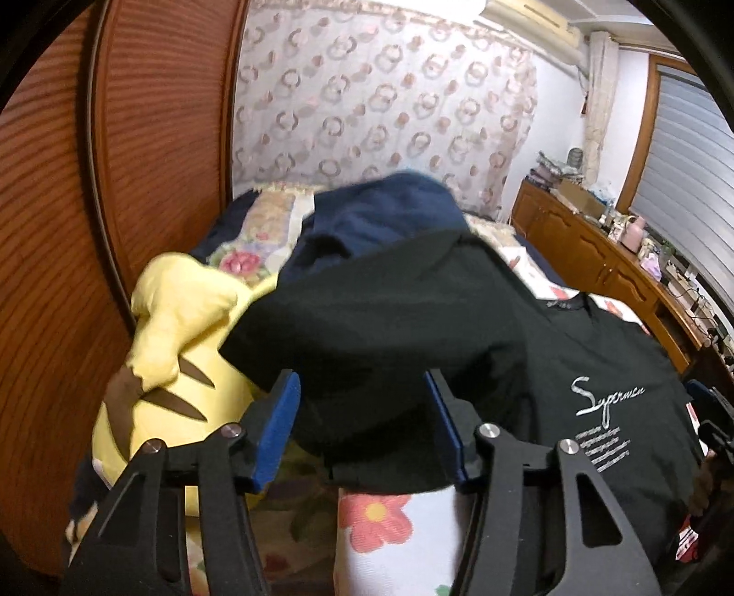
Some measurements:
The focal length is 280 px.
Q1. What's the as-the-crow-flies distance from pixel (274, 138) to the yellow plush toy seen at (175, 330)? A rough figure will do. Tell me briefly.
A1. Approximately 184 centimetres.

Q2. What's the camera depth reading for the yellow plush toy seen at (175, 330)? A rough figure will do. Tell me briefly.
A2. That's 27 centimetres.

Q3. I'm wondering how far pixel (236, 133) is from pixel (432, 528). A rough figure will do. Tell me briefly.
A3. Around 216 centimetres.

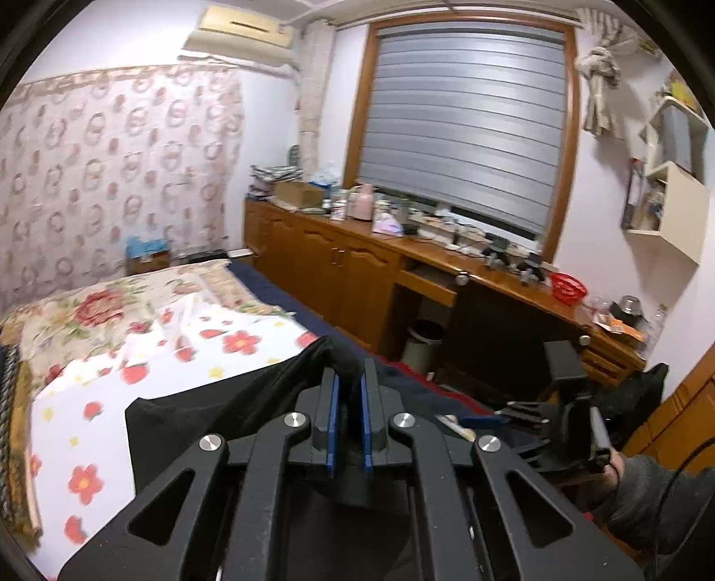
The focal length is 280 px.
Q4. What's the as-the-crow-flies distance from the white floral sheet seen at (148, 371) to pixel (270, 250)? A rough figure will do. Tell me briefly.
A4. Approximately 175 centimetres.

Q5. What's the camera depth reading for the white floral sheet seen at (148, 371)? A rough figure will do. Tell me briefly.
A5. That's 32 centimetres.

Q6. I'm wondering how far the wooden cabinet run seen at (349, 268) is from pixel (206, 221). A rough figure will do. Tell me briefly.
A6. Around 121 centimetres.

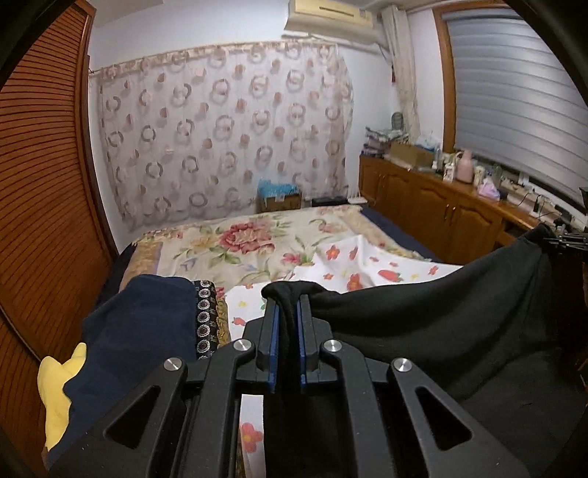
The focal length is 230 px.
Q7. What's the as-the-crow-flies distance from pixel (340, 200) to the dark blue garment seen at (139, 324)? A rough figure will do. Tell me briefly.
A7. Approximately 205 centimetres.

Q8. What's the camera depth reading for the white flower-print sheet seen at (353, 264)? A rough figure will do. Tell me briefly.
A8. That's 66 centimetres.

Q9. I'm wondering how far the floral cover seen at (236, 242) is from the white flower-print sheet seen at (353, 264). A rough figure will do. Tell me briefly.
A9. Around 58 centimetres.

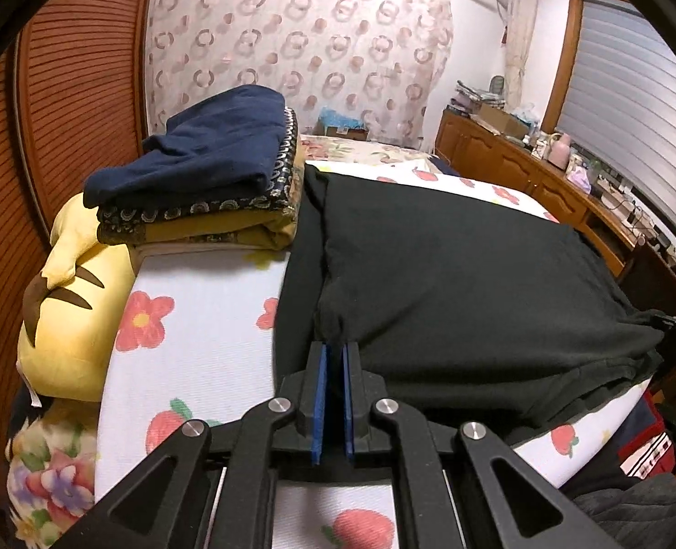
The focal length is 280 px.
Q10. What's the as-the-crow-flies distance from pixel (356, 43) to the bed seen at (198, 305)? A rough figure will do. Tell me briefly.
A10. Approximately 211 centimetres.

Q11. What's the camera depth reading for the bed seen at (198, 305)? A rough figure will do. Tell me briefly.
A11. That's 18 centimetres.

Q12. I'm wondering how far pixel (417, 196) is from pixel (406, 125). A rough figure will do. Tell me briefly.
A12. Around 200 centimetres.

